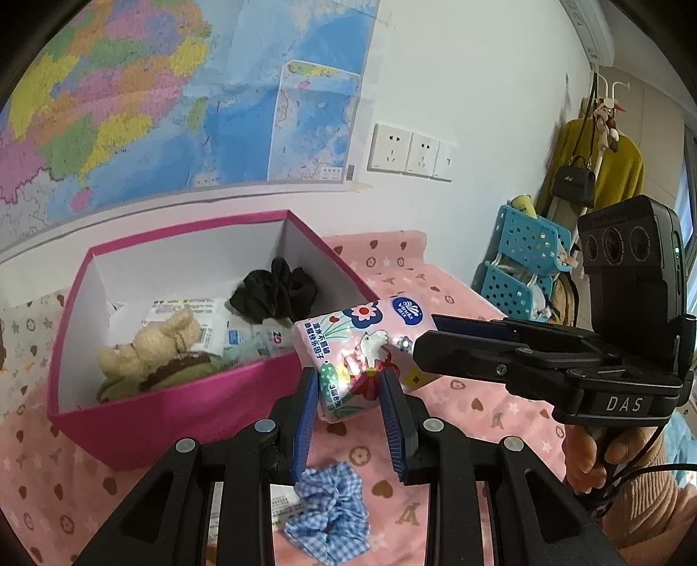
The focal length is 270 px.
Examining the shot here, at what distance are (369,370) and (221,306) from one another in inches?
9.13

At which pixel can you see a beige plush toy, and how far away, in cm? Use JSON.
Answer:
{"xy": [148, 348], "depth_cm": 19.8}

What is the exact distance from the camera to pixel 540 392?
0.260 ft

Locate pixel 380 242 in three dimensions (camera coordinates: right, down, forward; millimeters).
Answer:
(58, -123, 507)

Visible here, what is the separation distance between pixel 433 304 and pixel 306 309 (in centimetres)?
23.4

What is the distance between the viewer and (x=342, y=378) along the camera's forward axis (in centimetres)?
12.2

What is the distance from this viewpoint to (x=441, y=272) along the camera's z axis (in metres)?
0.541

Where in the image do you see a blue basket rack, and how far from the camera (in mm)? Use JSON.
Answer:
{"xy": [523, 266], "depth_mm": 756}

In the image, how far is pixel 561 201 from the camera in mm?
828

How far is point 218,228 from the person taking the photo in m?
0.313

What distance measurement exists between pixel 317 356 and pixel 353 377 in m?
0.020

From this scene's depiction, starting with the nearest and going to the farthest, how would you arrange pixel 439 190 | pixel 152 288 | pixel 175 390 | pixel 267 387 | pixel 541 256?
1. pixel 175 390
2. pixel 267 387
3. pixel 152 288
4. pixel 439 190
5. pixel 541 256

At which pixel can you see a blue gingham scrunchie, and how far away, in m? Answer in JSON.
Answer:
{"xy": [331, 510], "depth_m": 0.157}

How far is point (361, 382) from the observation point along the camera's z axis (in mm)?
124

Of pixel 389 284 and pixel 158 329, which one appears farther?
pixel 389 284

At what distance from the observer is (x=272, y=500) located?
162 mm

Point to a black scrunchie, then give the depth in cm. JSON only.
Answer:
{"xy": [275, 292], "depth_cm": 29.8}

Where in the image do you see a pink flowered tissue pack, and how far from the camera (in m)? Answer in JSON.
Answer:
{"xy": [357, 353], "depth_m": 0.128}

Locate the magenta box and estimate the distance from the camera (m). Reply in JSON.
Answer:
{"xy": [174, 409], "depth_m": 0.138}

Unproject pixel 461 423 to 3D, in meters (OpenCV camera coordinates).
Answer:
(0.125, 0.131, 0.261)

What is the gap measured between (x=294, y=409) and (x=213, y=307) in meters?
0.247

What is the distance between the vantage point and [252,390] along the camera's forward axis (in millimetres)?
172

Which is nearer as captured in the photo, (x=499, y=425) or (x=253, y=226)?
(x=499, y=425)
